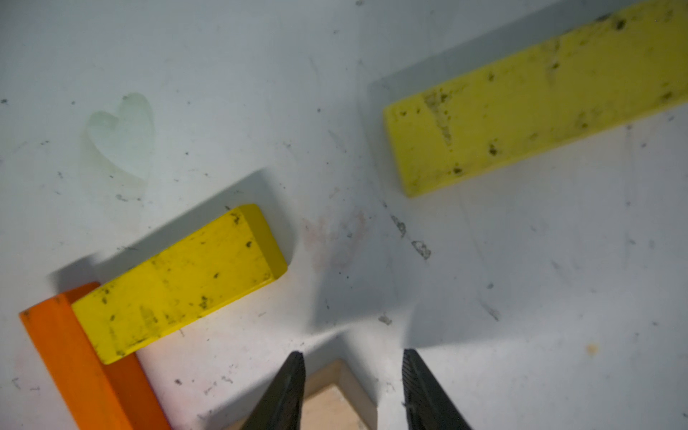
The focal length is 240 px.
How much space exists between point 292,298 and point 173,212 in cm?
6.5

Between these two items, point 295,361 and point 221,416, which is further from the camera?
point 221,416

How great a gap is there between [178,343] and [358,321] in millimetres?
90

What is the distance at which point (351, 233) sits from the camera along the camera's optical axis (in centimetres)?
10.0

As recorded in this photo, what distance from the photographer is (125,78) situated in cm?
10.4

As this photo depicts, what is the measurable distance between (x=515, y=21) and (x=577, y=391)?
13.5 cm

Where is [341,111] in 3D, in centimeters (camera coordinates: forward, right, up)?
(9.5, -0.2, 4.1)

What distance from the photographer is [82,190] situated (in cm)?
11.3

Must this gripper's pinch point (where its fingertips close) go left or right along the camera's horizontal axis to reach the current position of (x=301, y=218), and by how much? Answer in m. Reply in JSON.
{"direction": "left", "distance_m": 0.020}

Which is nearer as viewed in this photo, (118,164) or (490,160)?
(490,160)

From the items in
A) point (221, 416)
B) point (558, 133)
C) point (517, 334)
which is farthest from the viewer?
point (221, 416)

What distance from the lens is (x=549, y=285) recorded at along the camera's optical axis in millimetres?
93

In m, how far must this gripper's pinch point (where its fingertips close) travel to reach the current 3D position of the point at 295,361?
0.022

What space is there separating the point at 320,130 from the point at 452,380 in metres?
0.112

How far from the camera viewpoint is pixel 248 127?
0.100m

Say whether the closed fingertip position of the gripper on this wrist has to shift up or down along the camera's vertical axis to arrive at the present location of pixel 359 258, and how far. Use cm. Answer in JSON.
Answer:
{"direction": "up", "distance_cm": 3.6}

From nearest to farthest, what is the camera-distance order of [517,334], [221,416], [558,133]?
[558,133] → [517,334] → [221,416]

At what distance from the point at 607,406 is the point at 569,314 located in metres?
0.040

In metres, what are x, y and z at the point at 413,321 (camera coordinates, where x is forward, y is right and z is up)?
(0.102, 0.028, -0.039)

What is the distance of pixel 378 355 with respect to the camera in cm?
10.6

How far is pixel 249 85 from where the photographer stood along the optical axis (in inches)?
3.85

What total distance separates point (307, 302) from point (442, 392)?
0.059 m

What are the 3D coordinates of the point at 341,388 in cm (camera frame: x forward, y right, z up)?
(9.7, -0.2, -6.2)

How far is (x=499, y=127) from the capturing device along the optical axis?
0.253 feet

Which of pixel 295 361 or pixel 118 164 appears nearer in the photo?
pixel 295 361

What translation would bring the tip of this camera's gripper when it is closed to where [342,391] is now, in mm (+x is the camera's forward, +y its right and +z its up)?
(1, -3, -12)

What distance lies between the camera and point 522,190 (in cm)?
9.1
